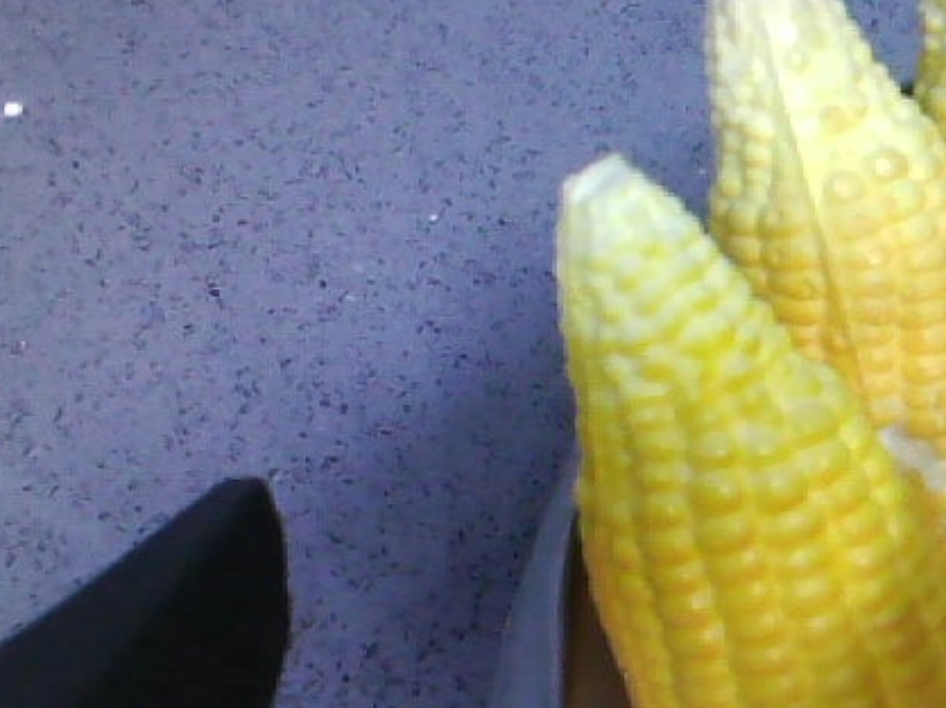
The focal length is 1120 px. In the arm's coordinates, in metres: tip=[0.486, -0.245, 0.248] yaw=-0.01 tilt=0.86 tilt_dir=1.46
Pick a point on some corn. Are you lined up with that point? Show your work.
Corn: pixel (788, 623)
Going straight down, the gripper lands at: (622, 553)
Offset right in the picture ≈ 0.019 m
Offset up in the picture ≈ -0.008 m
Picture right, in the arm's axes = (cos(yaw), sin(yaw)) = (cos(-0.01), sin(-0.01)) = (1.000, -0.010)
Picture up, in the arm's axes = (-sin(yaw), cos(yaw)) = (0.010, 1.000)
Move = offset right × picture right + offset up × picture up = 0.019 × (1.000, -0.010) + (-0.008) × (0.010, 1.000) = (0.019, -0.008) m
Goal = tip + move = (0.486, -0.245) + (0.019, -0.008) = (0.505, -0.253) m
Length of the move = √(0.019² + (-0.008)²) = 0.021 m
Lined up (within 0.02 m)? 0.021 ≥ 0.02, so no
